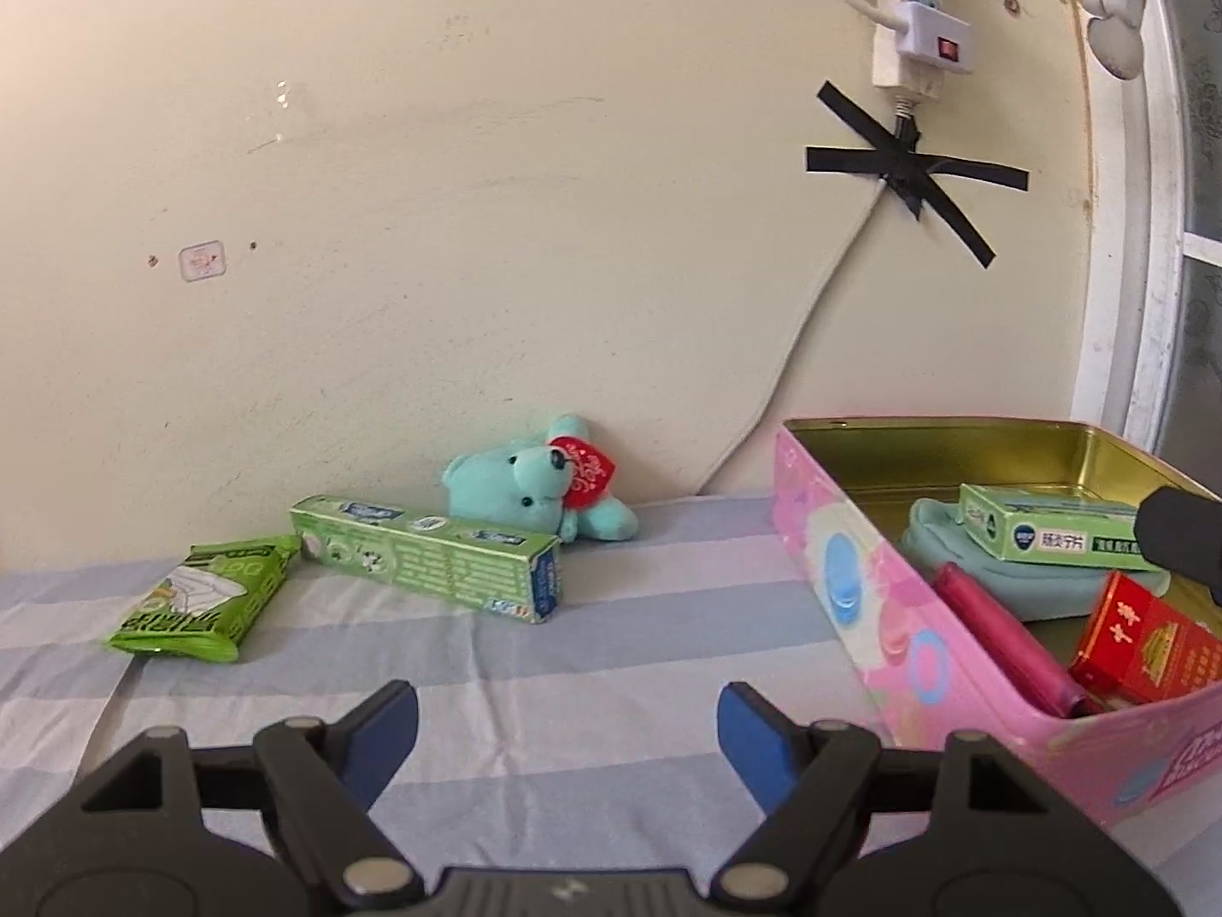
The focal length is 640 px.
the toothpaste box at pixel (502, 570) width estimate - 0.046 m
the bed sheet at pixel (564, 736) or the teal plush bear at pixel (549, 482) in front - the bed sheet
